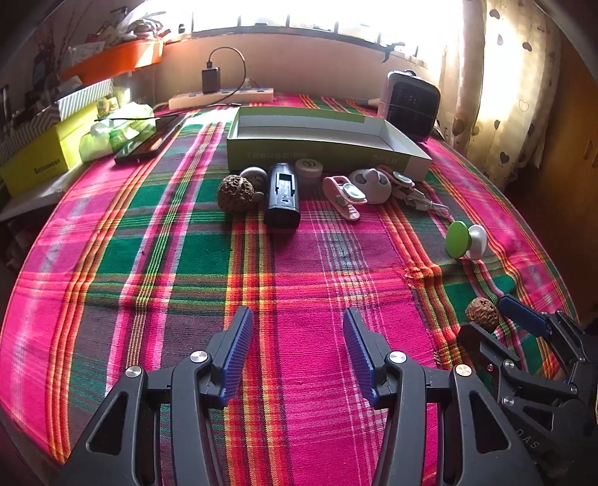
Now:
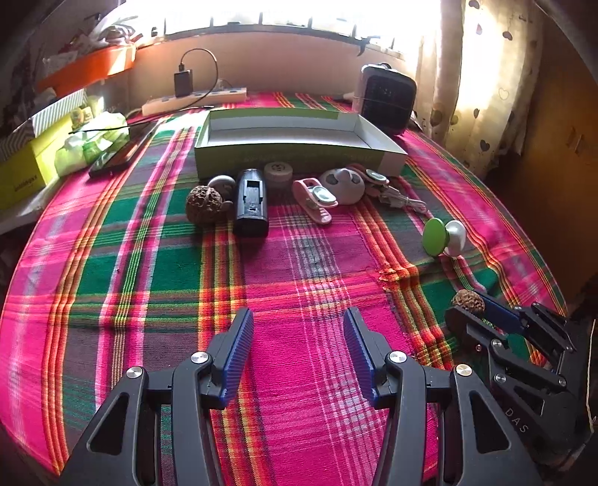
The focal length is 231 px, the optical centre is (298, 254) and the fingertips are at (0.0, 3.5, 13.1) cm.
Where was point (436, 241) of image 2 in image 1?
[459, 244]
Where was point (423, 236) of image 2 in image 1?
[446, 239]
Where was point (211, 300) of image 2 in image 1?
[240, 286]
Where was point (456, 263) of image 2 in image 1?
[476, 267]
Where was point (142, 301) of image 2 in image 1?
[166, 282]
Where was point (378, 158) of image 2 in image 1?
[404, 162]
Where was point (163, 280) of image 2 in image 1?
[190, 264]
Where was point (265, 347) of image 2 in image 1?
[293, 334]
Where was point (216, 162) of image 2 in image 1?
[248, 155]
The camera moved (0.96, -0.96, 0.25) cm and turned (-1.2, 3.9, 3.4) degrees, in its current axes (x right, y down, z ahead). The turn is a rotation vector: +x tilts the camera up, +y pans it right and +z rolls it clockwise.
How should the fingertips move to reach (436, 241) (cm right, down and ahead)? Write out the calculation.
Match in image 1: (459, 244)
Lens distortion: too large to triangulate
Depth ≈ 17.2 cm
Right of the camera ≈ 11.8 cm
Down from the camera ≈ -1.0 cm
Offset = (right, down, depth) - fingertips = (11.8, -1.0, 17.2) - (0.0, 3.5, 13.1) = (11.8, -4.5, 4.1) cm
Would the fingertips close on that exact spot? no
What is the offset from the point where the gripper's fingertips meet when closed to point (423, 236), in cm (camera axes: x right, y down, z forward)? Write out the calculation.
Match in image 1: (446, 239)
Lens distortion: too large to triangulate
Depth ≈ 18.8 cm
Right of the camera ≈ 11.4 cm
Down from the camera ≈ -1.6 cm
Offset = (right, down, depth) - fingertips = (11.4, -1.6, 18.8) - (0.0, 3.5, 13.1) = (11.4, -5.1, 5.7) cm
Would the fingertips close on that exact spot? no
